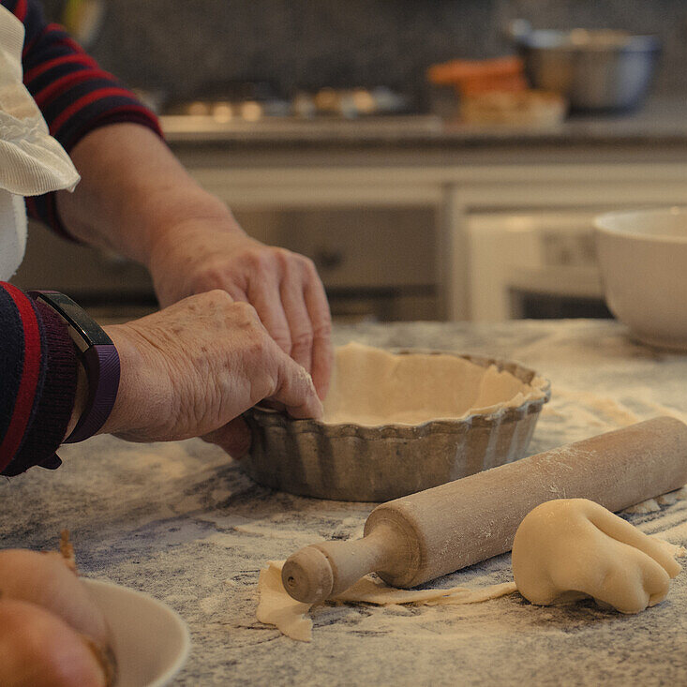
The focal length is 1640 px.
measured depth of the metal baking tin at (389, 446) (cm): 101.9
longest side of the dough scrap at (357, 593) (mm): 143
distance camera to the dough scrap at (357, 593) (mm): 914
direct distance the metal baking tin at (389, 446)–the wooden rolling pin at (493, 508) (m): 0.104
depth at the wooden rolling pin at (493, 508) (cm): 94.5
